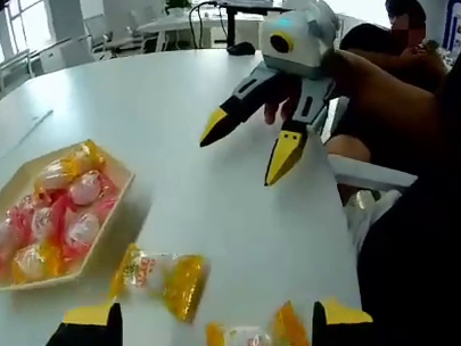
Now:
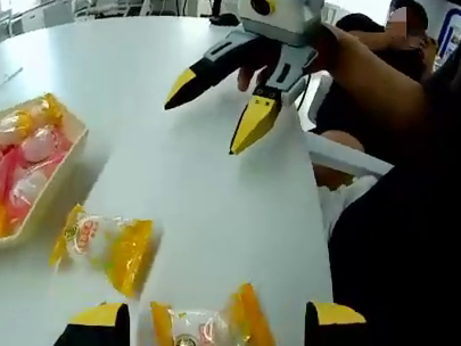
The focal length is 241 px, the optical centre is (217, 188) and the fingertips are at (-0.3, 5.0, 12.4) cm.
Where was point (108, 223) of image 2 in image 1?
[164, 259]
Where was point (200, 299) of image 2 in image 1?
[248, 318]
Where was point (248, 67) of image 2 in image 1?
[273, 102]
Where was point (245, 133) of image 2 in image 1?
[277, 166]
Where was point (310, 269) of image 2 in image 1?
[341, 286]
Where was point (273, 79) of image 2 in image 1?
[298, 113]
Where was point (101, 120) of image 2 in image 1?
[141, 159]
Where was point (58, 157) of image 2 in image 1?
[109, 202]
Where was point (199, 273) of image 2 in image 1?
[245, 297]
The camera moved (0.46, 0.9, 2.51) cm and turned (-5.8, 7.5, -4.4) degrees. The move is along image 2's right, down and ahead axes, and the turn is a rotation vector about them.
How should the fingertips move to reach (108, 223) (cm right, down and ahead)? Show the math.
In image 1: (164, 259)
Lens distortion: too large to triangulate
Estimated depth ~ 14.8 cm
Right of the camera ~ -7.2 cm
Down from the camera ~ 2.3 cm
Offset = (right, down, depth) - fingertips = (-7.2, 2.3, 14.8) - (-0.3, 5.0, 12.4) = (-6.9, -2.7, 2.4) cm
Between the fingers? no
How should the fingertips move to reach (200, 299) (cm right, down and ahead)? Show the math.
In image 1: (248, 318)
Lens distortion: too large to triangulate
Estimated depth ~ 14.2 cm
Right of the camera ~ -1.1 cm
Down from the camera ~ 7.1 cm
Offset = (right, down, depth) - fingertips = (-1.1, 7.1, 14.2) - (-0.3, 5.0, 12.4) = (-0.8, 2.1, 1.8) cm
Between the fingers? no
